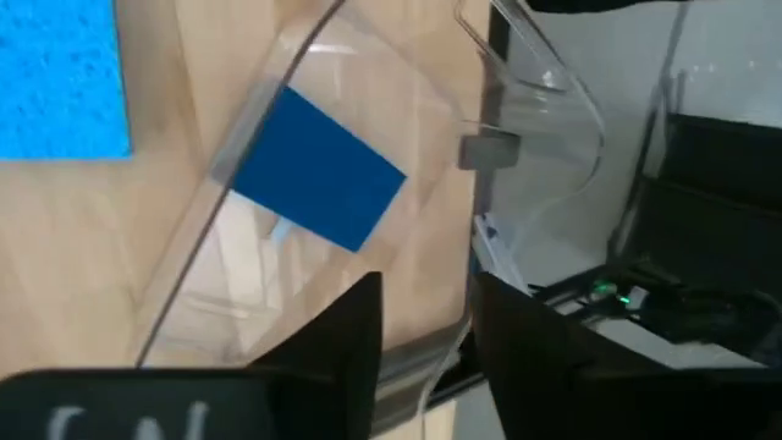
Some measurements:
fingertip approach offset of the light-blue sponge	7.5 centimetres
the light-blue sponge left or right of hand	left
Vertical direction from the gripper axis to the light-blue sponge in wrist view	up
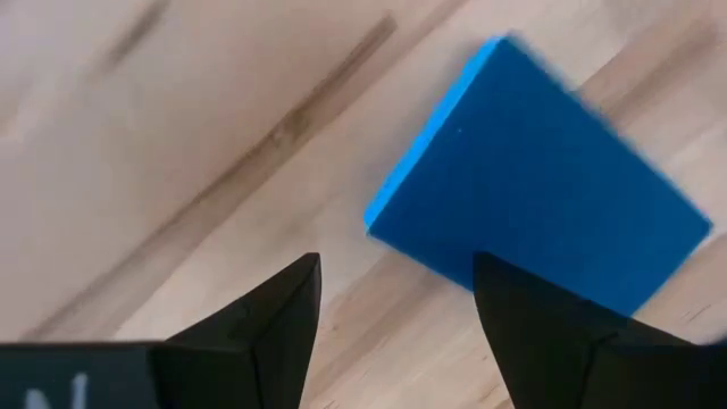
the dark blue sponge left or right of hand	right
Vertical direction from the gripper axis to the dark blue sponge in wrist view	up
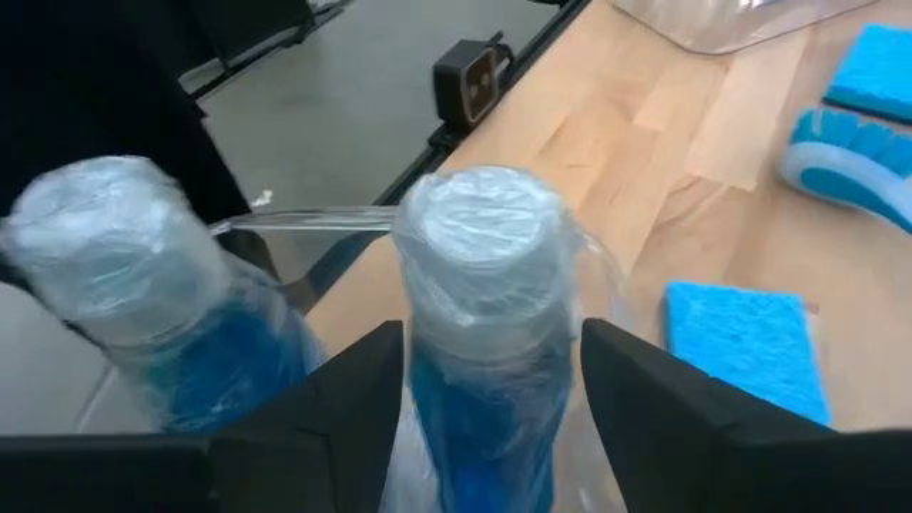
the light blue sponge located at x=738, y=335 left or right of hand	right
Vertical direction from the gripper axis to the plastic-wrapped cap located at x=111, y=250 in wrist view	up
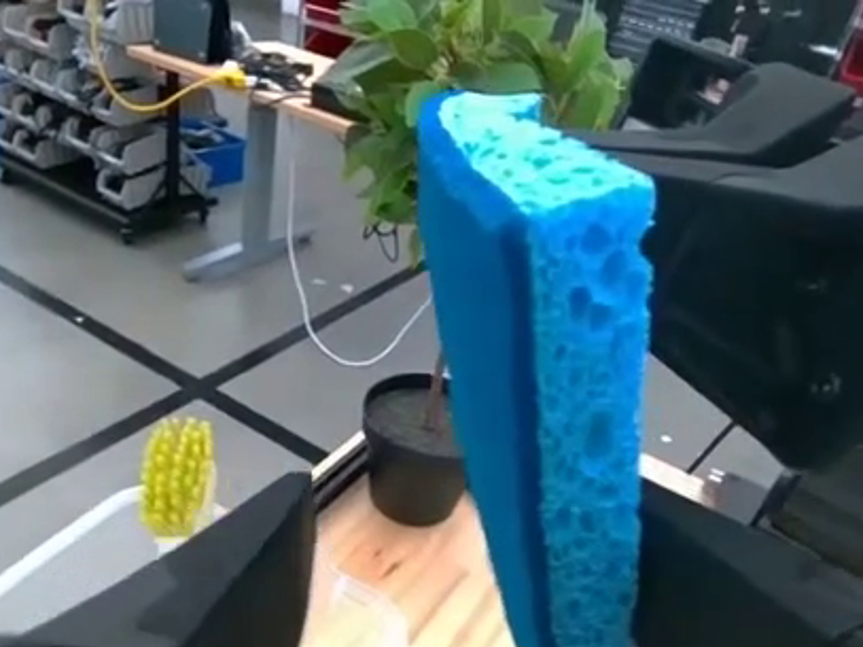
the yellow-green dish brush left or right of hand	left
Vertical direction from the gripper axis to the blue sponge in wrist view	up
